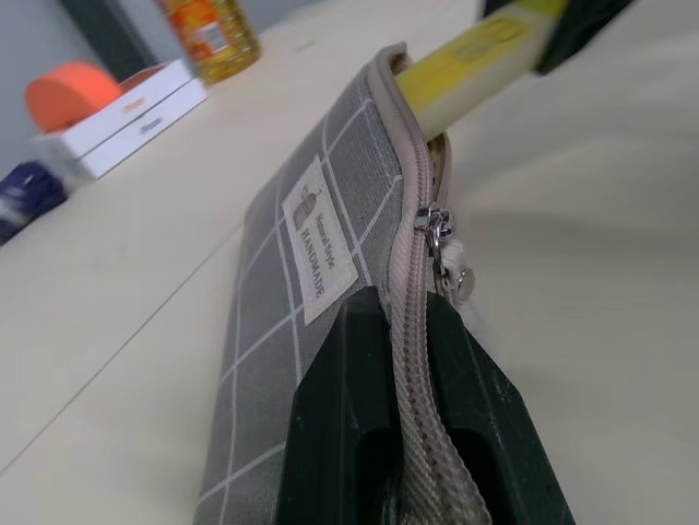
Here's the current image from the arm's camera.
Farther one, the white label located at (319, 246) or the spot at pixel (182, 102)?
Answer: spot at pixel (182, 102)
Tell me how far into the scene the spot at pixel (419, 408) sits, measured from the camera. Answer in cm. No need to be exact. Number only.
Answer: 6
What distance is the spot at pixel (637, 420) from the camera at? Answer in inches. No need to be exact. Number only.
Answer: 5
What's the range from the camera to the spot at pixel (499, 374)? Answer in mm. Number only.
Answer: 68
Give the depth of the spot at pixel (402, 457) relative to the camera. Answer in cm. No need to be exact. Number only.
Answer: 6
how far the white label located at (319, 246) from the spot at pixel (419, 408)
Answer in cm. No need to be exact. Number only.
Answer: 8
